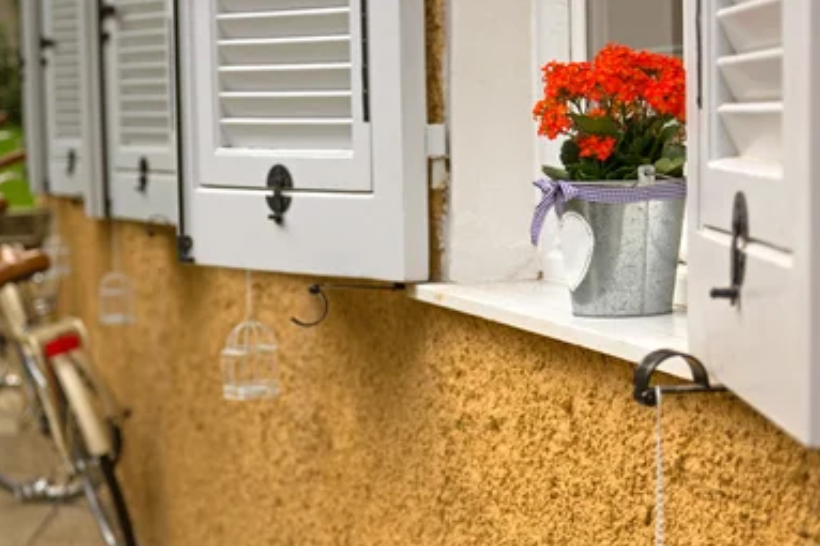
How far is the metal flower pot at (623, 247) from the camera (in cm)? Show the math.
Endpoints: (622, 181), (622, 317)
Actual span ≈ 17.3 cm
Span in pixels = 317 − 181 = 136 px
Focal length ≈ 2180 px
Depth = focal length × actual span / span in pixels = 2180 × 17.3 / 136 = 277.3 cm
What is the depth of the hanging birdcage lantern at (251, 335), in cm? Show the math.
Endpoints: (247, 271), (250, 400)
Actual span ≈ 27.5 cm
Span in pixels = √((250 − 247)² + (400 − 271)²) = 129 px
Depth = focal length × actual span / span in pixels = 2180 × 27.5 / 129 = 464.7 cm
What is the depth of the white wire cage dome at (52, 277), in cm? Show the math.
Endpoints: (61, 236), (37, 317)
Actual span ≈ 36.1 cm
Span in pixels = √((61 − 37)² + (317 − 236)²) = 84 px
Depth = focal length × actual span / span in pixels = 2180 × 36.1 / 84 = 936.9 cm
